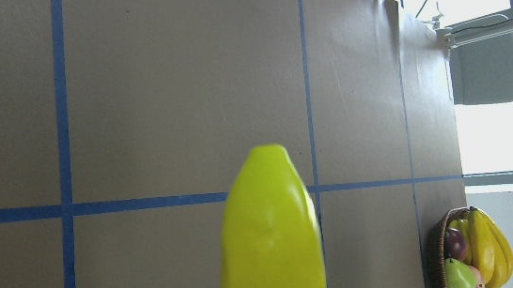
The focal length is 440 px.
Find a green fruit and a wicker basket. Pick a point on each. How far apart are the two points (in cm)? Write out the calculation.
Green fruit: pixel (461, 282), depth ~ 86.9 cm
Wicker basket: pixel (434, 251), depth ~ 91.3 cm
Difference in the image plane ~ 6.1 cm
Depth difference = 91.3 - 86.9 = 4.4 cm
Straight-line distance = sqrt(difference in the image plane**2 + depth difference**2) = sqrt(6.1**2 + 4.4**2) = 7.5 cm
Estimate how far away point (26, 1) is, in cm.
34.8
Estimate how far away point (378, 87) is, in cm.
84.8
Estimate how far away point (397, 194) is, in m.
0.86
